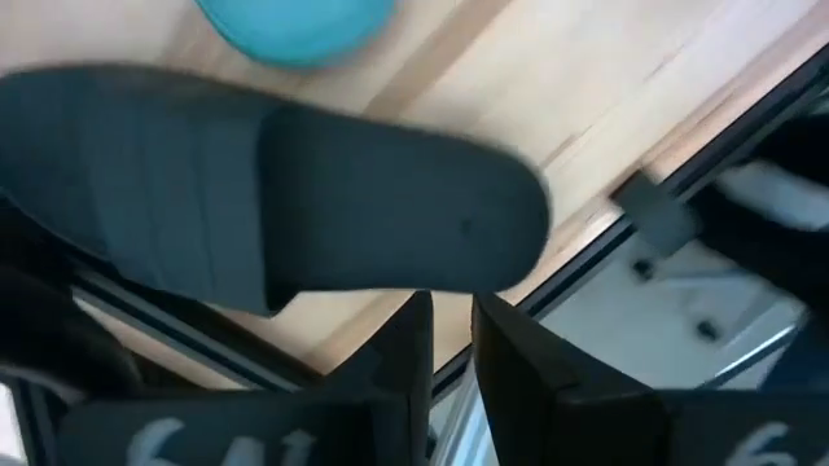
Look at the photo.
Q: how far is the black slide @ (242,194) off the gripper centerline, left or right, in cm? Just the number. Positive means left.
A: +7.1
Q: how far do the fingers have to go forward to get to the black slide @ (242,194)
(in cm) Just the number.
A: 4.5
Q: Which vertical way does the arm shift, in its camera's picture, to aim straight at the black slide @ (242,194)?
A: up
